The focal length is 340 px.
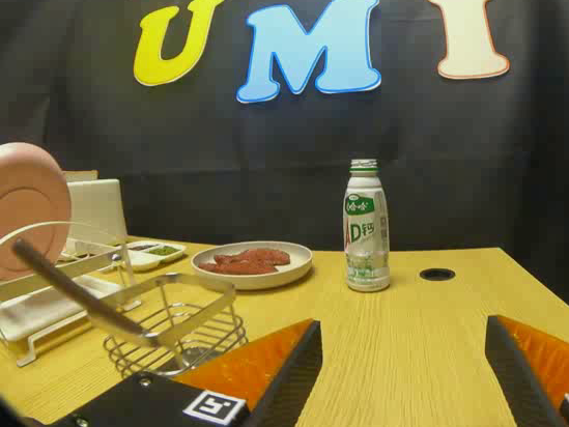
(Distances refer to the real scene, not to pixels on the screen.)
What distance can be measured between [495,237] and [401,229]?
20.8 centimetres

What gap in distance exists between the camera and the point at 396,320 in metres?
0.338

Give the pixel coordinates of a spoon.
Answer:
(82, 294)

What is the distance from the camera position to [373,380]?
0.233 meters

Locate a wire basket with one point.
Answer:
[178, 334]

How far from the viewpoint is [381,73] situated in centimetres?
65.8

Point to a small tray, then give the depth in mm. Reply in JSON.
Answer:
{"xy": [154, 253], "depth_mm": 654}

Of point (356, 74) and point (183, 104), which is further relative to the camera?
point (183, 104)

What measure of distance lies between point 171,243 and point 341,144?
0.477m

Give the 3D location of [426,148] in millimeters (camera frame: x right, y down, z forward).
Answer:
(288, -154, 644)

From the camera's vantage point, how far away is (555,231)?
56.3 centimetres

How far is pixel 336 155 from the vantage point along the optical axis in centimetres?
71.1

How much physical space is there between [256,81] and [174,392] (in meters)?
0.790

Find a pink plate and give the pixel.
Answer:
(12,207)

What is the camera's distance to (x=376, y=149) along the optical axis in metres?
0.680

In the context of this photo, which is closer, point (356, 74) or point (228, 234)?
point (356, 74)

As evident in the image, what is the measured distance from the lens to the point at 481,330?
0.914 feet

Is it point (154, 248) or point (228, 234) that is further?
point (228, 234)

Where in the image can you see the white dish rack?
(35, 301)

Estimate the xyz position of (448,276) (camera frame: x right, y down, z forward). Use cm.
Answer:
(24.0, 11.4, 46.2)

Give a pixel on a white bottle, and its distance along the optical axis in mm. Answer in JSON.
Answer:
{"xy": [366, 228], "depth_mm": 431}

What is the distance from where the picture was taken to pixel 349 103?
68.9cm

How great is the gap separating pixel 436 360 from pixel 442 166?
1.681ft
